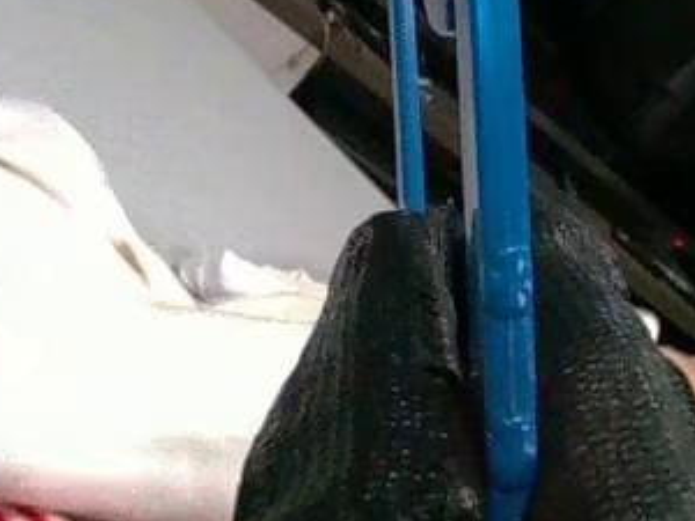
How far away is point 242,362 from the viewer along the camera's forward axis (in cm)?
23.6

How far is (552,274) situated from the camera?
0.249 feet

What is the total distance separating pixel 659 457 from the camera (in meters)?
0.062

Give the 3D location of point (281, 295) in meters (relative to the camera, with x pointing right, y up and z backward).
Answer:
(-0.031, -0.016, -0.450)

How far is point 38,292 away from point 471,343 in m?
0.176

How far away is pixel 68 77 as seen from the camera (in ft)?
1.584

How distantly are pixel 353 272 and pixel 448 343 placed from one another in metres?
0.012

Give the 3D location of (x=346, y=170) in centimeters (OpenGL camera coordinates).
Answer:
(-0.1, 6.7, -68.7)

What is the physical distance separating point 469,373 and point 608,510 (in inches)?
0.53

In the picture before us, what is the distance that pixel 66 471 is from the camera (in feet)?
0.647

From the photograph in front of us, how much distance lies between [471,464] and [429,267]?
0.061ft

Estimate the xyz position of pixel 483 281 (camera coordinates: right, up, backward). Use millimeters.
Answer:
(10, -1, -67)

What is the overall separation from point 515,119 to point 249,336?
184 millimetres

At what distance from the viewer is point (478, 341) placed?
68mm

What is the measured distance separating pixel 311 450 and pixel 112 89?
47.7cm

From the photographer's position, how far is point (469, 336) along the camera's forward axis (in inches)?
2.77

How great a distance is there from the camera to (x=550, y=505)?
6.3cm

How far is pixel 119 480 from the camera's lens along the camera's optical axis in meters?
0.200
